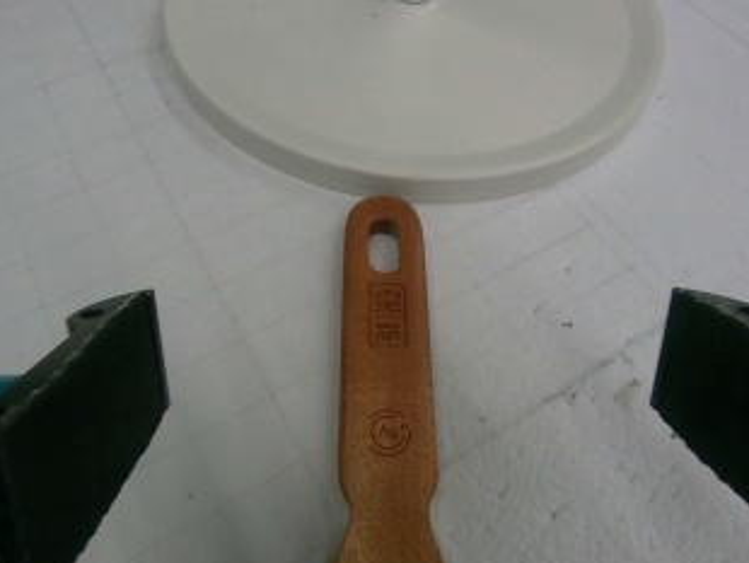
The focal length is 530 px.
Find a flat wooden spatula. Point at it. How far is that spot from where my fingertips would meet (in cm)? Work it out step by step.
Where the fingertips would meet: pixel (394, 319), depth ≈ 11.2 cm
Flat wooden spatula: pixel (390, 399), depth ≈ 13.6 cm
Forward = object depth − fingertip depth = 13.6 − 11.2 = 2.4 cm
Right of the fingertips ≈ 0.1 cm
Down from the fingertips ≈ 2.2 cm
Distance = √(forward² + right² + down²) = √(2.4² + 0.1² + 2.2²) = 3.3 cm
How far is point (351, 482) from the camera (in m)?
0.127
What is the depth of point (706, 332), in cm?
7.6
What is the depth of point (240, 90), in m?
0.187
